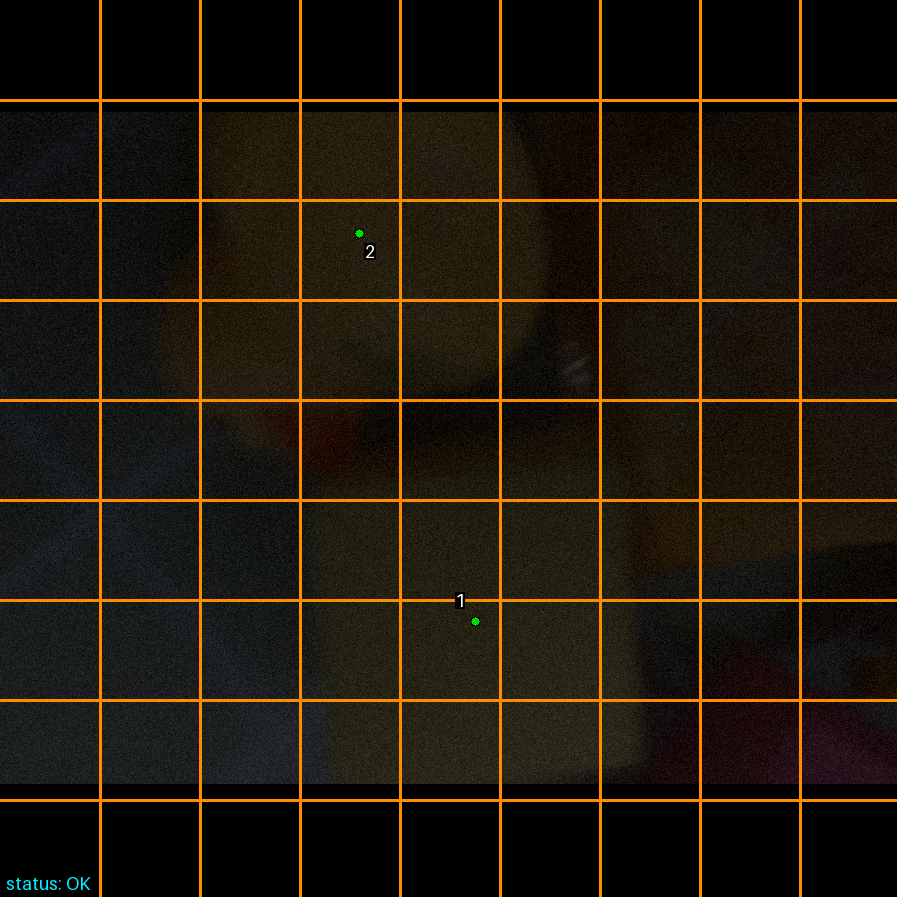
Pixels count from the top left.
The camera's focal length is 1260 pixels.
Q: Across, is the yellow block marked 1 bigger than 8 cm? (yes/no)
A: No.
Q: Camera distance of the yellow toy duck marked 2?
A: 14.2 cm.
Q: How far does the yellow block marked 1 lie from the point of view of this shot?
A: 15.1 cm.
